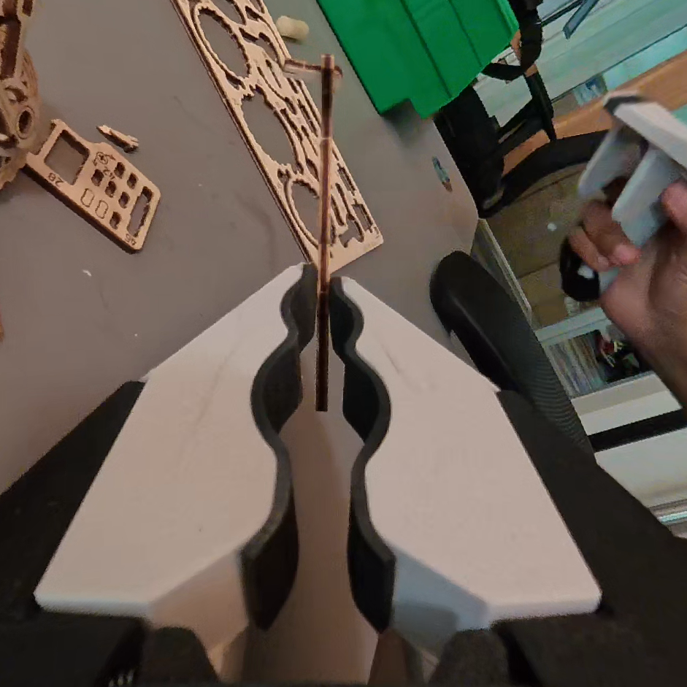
Which has the larger depth value, pixel x=84, y=602 or pixel x=310, y=294?
Answer:
Pixel x=310, y=294
Depth check: is pixel x=238, y=168 in front of pixel x=627, y=298 from the camera's point of view? True or false?
Answer:
True
I need to know if pixel x=414, y=205 is closer than 0.98m to the camera. True or false?
Answer:
True
How far back from the lens is pixel x=48, y=523?
Answer:
Approx. 0.073m
Quick sanity check: pixel x=52, y=200 more than 0.066m out from the camera? True or false?
Answer:
True
